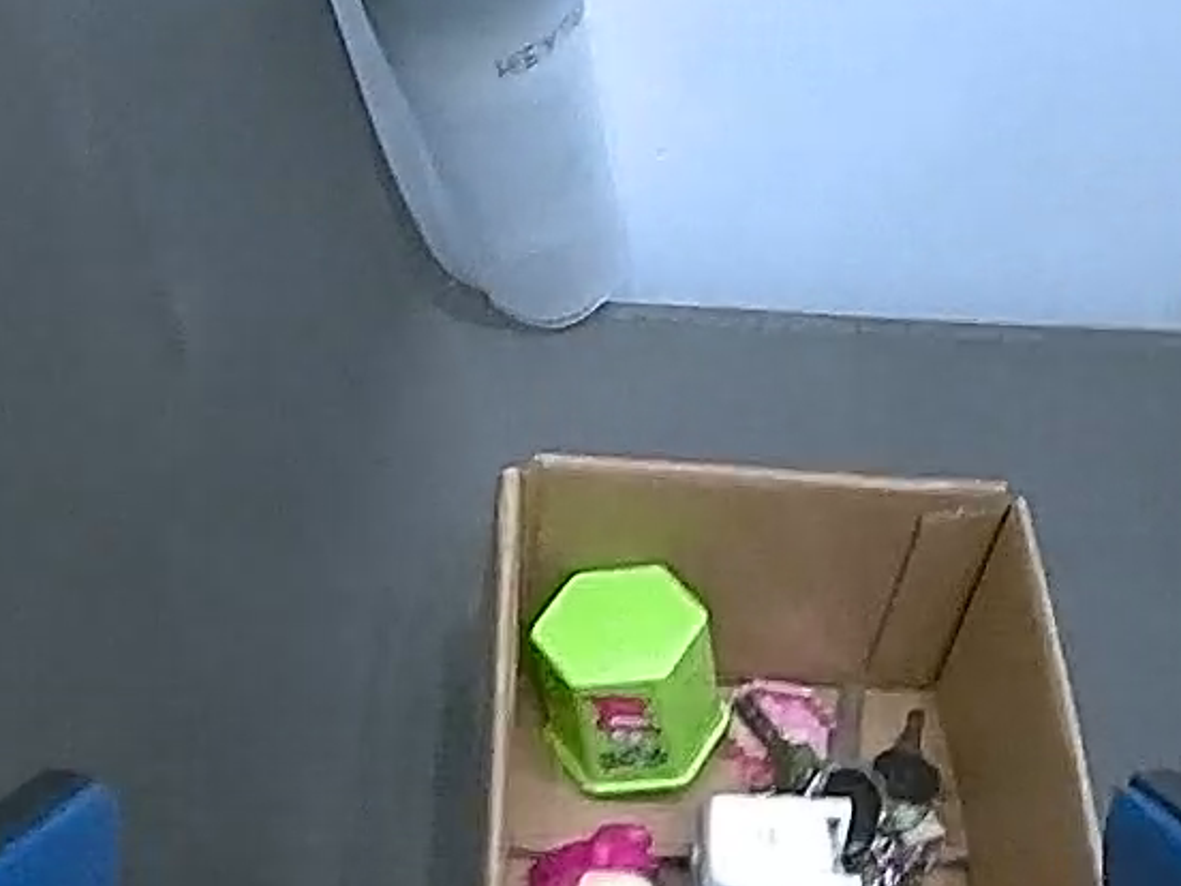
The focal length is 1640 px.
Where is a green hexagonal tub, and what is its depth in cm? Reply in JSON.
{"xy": [623, 675], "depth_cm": 46.1}
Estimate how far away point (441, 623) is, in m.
0.527
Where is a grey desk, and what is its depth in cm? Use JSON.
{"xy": [1169, 439], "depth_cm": 61.7}
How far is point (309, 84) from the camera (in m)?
0.500
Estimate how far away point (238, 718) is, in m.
0.414
